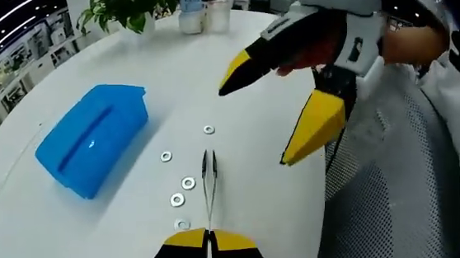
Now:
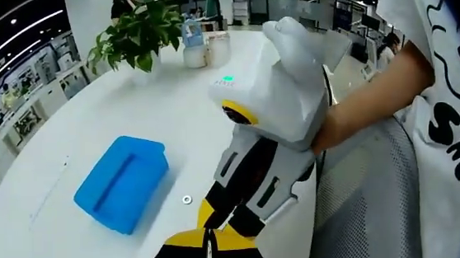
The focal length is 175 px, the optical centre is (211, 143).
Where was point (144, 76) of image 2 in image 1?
[136, 38]
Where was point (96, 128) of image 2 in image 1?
[78, 87]
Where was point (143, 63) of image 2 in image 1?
[136, 22]
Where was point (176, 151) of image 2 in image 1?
[159, 103]
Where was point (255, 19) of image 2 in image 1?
[256, 6]
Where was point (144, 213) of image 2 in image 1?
[113, 171]
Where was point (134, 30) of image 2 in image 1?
out of view
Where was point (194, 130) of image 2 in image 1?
[182, 84]
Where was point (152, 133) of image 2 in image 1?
hidden
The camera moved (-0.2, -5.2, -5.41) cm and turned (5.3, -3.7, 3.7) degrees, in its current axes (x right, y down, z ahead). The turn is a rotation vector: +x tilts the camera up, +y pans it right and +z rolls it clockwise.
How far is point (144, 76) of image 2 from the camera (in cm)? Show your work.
Match in image 1: (136, 38)
Lens distortion: too large to triangulate
Depth by eye ~ 62.0 cm
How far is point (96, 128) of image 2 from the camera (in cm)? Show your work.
Match in image 1: (78, 87)
Lens distortion: too large to triangulate
Depth by eye ~ 46.4 cm
